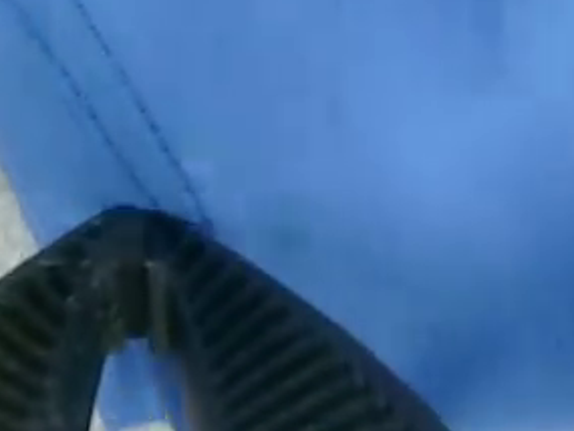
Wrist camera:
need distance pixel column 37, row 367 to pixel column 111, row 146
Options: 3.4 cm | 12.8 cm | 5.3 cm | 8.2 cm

3.4 cm

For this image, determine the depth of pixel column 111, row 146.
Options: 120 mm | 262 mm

120 mm

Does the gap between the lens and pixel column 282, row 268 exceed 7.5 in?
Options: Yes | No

No

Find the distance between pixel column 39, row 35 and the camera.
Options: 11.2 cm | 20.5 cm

11.2 cm

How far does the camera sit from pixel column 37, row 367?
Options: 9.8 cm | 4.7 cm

9.8 cm

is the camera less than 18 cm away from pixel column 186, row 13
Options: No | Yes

Yes

